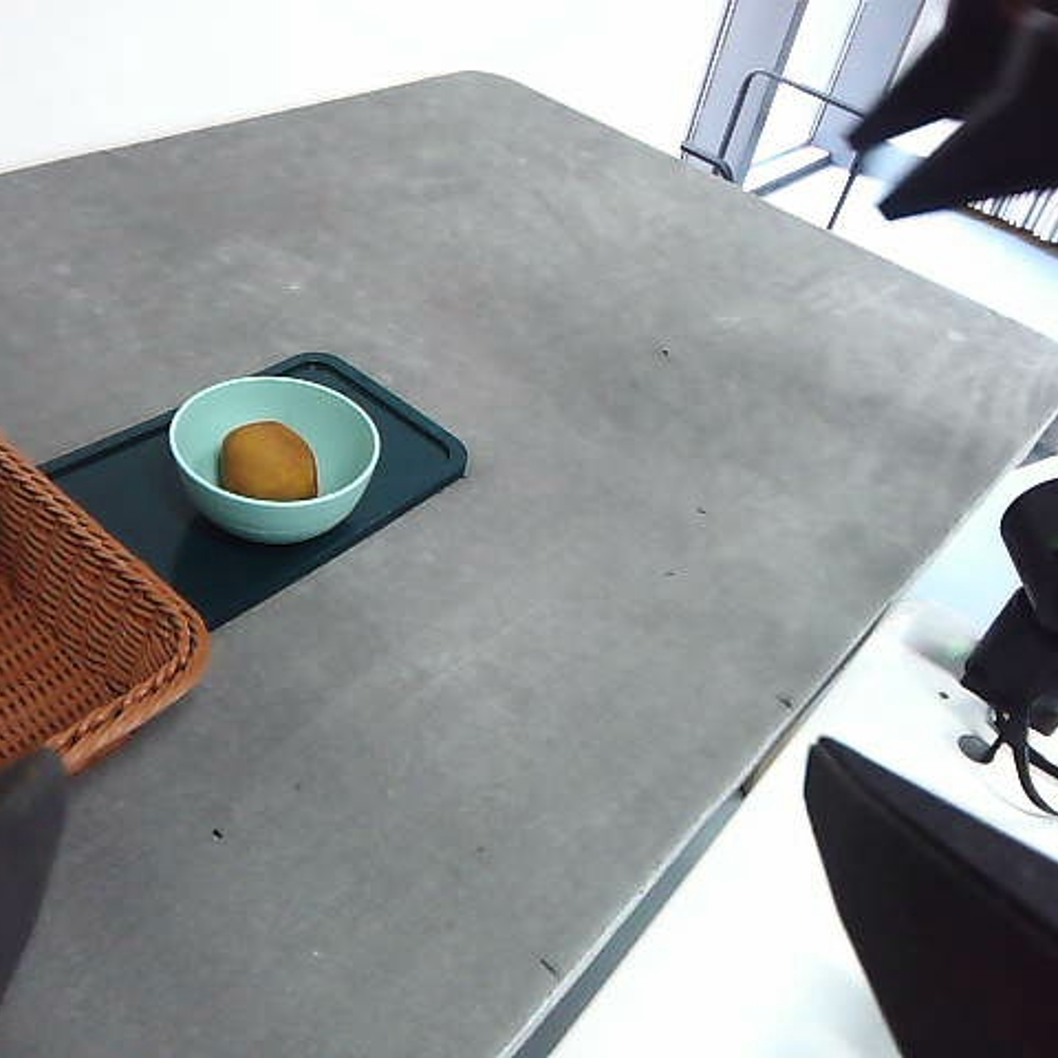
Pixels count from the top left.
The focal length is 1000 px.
The true width of the bowl is 11.5 cm.
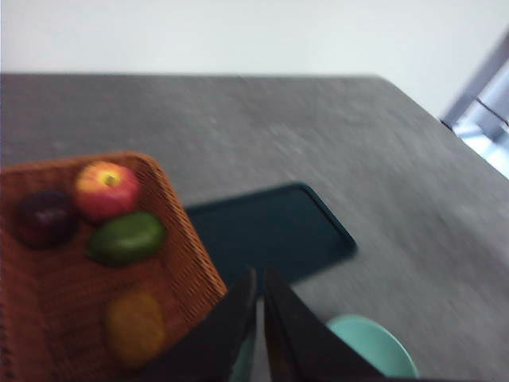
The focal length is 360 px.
The true width of the green fruit at (130, 238) is 5.1 cm.
